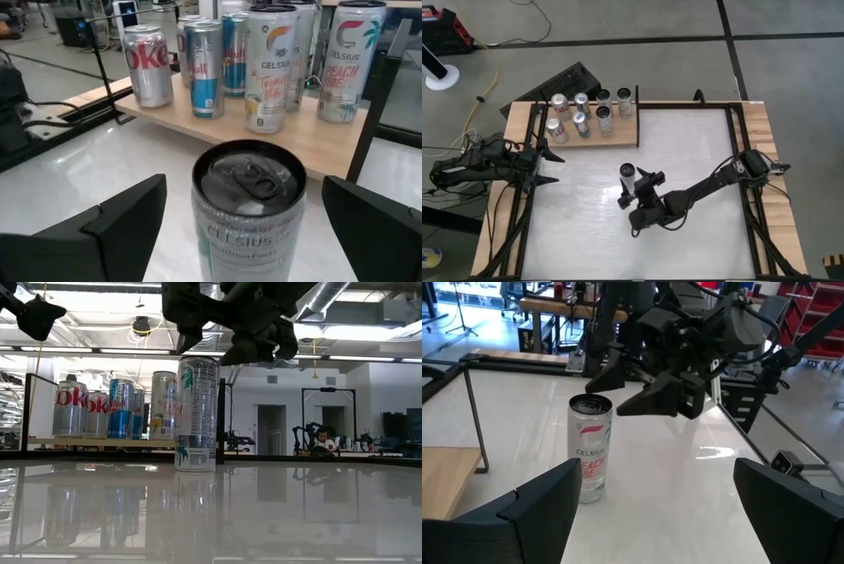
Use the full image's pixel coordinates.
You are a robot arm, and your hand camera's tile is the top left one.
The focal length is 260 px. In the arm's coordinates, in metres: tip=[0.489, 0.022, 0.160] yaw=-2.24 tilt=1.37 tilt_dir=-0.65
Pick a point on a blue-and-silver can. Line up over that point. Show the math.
Blue-and-silver can: at (203, 68)
Where the gripper would land: (249, 209)
Offset right in the picture ~ -0.040 m
Offset up in the picture ~ 0.268 m
Picture right, in the arm's axes = (cos(yaw), sin(yaw)) = (cos(-2.24), sin(-2.24)) = (-0.620, -0.784)
Picture up, in the arm's axes = (-sin(yaw), cos(yaw)) = (0.784, -0.620)
Move = offset right * picture right + offset up * picture up = -0.040 * (-0.620, -0.784) + 0.268 * (0.784, -0.620) = (0.235, -0.135) m
Goal = tip + move = (0.489, 0.022) + (0.235, -0.135) = (0.724, -0.113) m
Distance to move = sqrt(0.235**2 + (-0.135)**2) = 0.271 m
Lined up before moving (within 0.02 m)? 0.271 >= 0.02, so no
